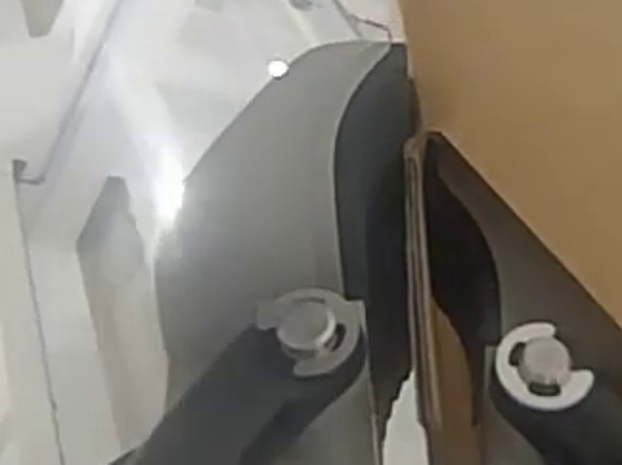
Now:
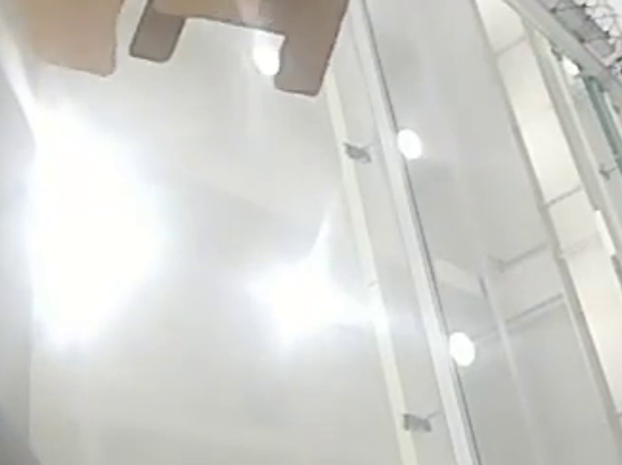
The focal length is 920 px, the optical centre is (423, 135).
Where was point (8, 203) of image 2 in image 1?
hidden
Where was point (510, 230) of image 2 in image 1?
out of view
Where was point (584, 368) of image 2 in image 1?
out of view
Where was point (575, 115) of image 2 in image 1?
out of view
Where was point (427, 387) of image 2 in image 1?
out of view
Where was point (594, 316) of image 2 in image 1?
out of view
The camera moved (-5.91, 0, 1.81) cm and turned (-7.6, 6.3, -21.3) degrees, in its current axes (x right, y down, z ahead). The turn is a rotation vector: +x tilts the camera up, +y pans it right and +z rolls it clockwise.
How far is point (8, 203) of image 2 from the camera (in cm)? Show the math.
In image 1: hidden, so can't triangulate
Depth ≈ 494.6 cm
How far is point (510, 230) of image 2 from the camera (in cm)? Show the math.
In image 1: out of view, so can't triangulate
Depth ≈ 652.4 cm
